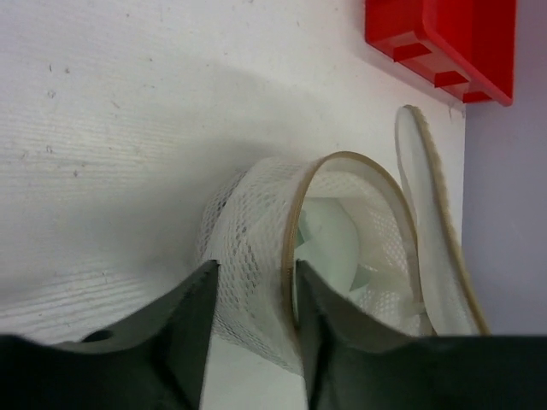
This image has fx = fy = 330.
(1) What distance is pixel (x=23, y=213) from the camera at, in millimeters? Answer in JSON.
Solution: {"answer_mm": 175}
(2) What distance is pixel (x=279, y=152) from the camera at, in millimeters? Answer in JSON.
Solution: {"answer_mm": 308}
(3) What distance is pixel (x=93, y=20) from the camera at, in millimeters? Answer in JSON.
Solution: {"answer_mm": 195}
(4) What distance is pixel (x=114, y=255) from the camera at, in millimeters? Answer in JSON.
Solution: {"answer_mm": 209}
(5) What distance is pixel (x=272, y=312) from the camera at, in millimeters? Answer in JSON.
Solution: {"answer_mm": 143}
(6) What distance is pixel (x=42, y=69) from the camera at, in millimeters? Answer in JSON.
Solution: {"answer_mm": 179}
